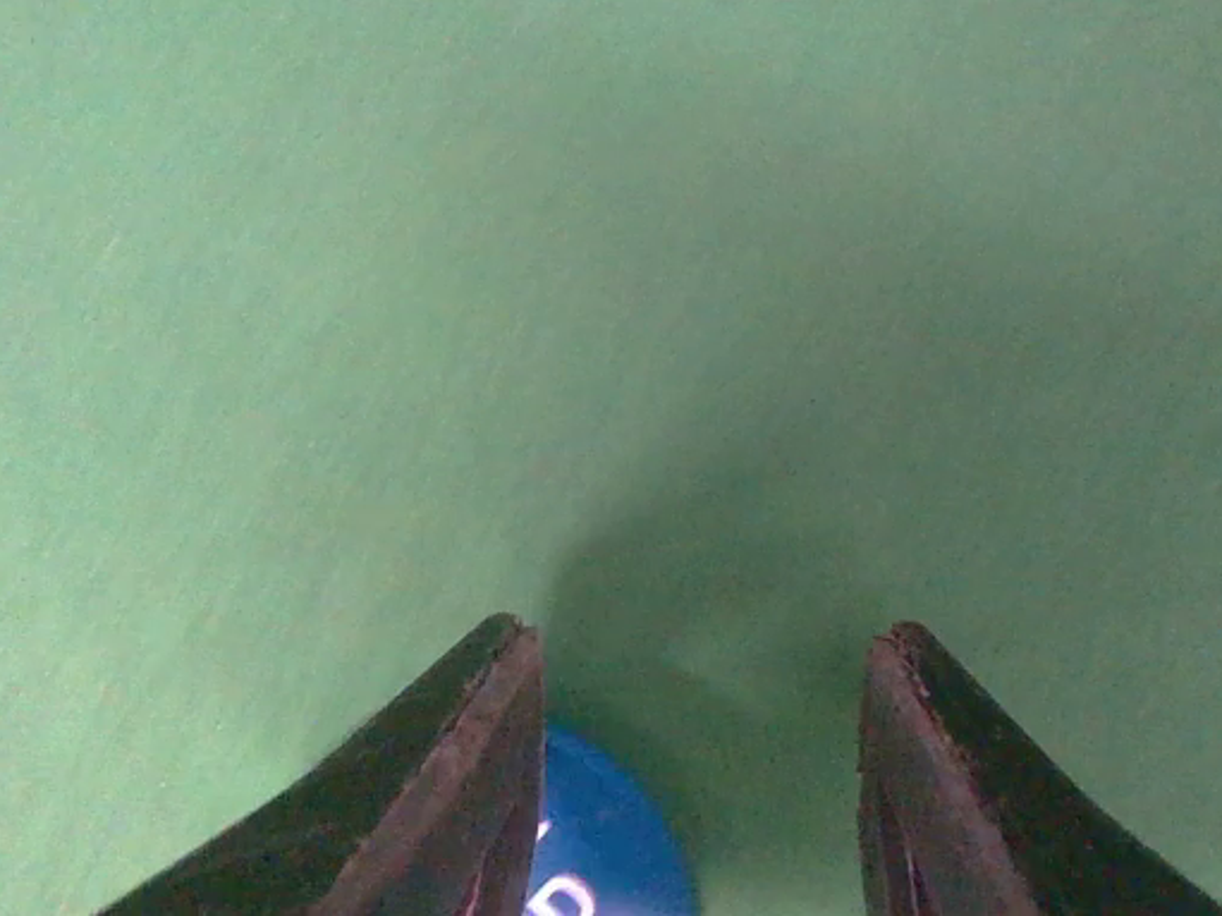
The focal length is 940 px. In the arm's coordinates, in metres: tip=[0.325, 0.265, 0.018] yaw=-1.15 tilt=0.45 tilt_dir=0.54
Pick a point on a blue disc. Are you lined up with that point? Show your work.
Blue disc: at (608, 855)
Spot straight below the gripper: (714, 657)
Gap right in the image: about -0.010 m
Gap up in the image: about -0.020 m
Image right, in the arm's axes = (cos(yaw), sin(yaw)) = (cos(-1.15), sin(-1.15)) = (0.408, -0.913)
Image up, in the arm's axes = (-sin(yaw), cos(yaw)) = (0.913, 0.408)
Move = gap right * image right + gap up * image up = -0.010 * (0.408, -0.913) + (-0.020) * (0.913, 0.408) = (-0.022, 0.001) m
Goal = tip + move = (0.325, 0.265) + (-0.022, 0.001) = (0.303, 0.266) m
Length of the move = sqrt((-0.022)^2 + 0.001^2) = 0.022 m
Lined up (within 0.02 m)? 0.022 >= 0.02, so no
